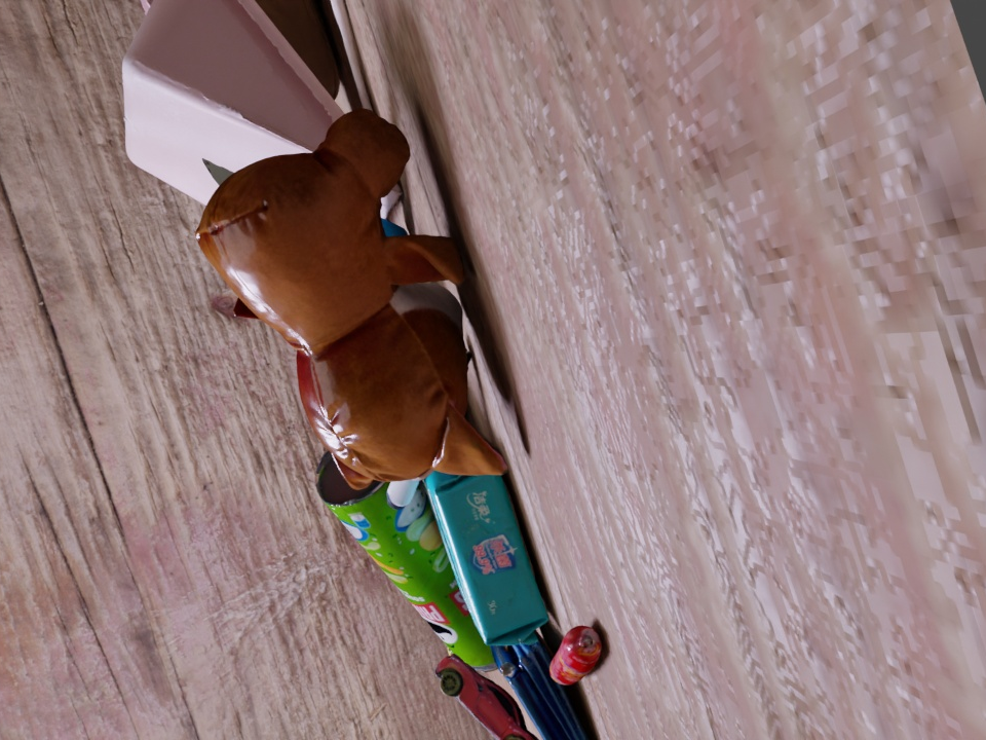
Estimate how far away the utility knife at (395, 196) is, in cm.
59.4
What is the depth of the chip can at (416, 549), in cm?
73.1
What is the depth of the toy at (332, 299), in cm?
50.3
